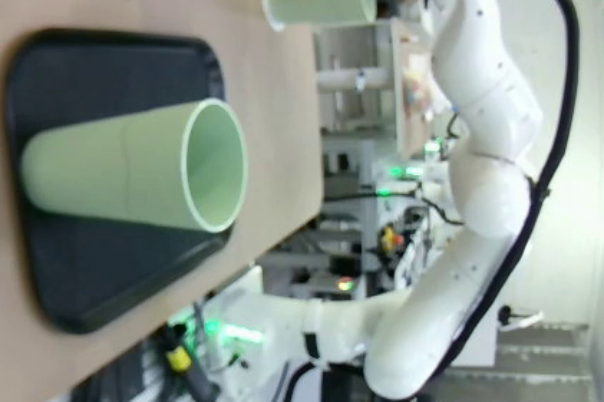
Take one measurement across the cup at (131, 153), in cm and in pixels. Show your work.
Actual size ≈ 7.4 cm
Endpoints: (124, 115), (145, 223)
Size in pixels = √((145 − 124)² + (223 − 115)²) = 110 px
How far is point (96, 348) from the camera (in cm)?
47.4
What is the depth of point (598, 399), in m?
3.745
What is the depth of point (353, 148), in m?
2.189
